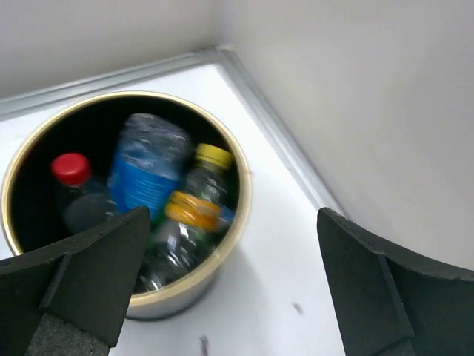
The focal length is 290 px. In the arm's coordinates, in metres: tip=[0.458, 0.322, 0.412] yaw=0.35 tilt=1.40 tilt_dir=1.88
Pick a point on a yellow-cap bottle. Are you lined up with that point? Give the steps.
Yellow-cap bottle: pixel (198, 199)
Going straight down, the gripper lands at: (208, 267)
Error right in the image ≈ -0.013 m
Error up in the image ≈ 0.075 m
Image right, in the arm's axes = (cos(yaw), sin(yaw)) = (cos(0.35), sin(0.35)) = (0.939, 0.343)
Image up, in the arm's axes = (-sin(yaw), cos(yaw)) = (-0.343, 0.939)
Move = error right * image right + error up * image up = -0.013 * (0.939, 0.343) + 0.075 * (-0.343, 0.939) = (-0.038, 0.066) m
Goal = tip + move = (0.458, 0.322) + (-0.038, 0.066) = (0.420, 0.388) m
Length of the move = sqrt((-0.038)^2 + 0.066^2) = 0.076 m
Lined up (within 0.02 m)? 0.076 >= 0.02, so no
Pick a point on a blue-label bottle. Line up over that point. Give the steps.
Blue-label bottle: pixel (144, 170)
Going straight down, the gripper lands at: (208, 267)
Error right in the image ≈ -0.068 m
Error up in the image ≈ 0.090 m
Image right, in the arm's axes = (cos(yaw), sin(yaw)) = (cos(0.35), sin(0.35)) = (0.939, 0.343)
Image up, in the arm's axes = (-sin(yaw), cos(yaw)) = (-0.343, 0.939)
Move = error right * image right + error up * image up = -0.068 * (0.939, 0.343) + 0.090 * (-0.343, 0.939) = (-0.095, 0.061) m
Goal = tip + move = (0.458, 0.322) + (-0.095, 0.061) = (0.363, 0.383) m
Length of the move = sqrt((-0.095)^2 + 0.061^2) = 0.113 m
Lined up already (within 0.02 m)? 0.113 >= 0.02, so no
